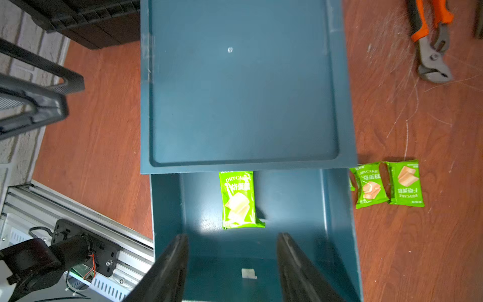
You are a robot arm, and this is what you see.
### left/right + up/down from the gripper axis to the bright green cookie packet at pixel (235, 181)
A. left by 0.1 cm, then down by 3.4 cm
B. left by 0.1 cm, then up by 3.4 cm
A

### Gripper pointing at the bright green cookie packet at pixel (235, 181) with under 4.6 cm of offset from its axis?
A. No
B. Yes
B

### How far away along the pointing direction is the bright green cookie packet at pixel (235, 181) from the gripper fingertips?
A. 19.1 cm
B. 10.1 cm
B

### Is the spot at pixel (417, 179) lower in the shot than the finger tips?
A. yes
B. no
B

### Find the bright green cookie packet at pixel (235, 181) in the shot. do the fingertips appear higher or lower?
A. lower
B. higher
A

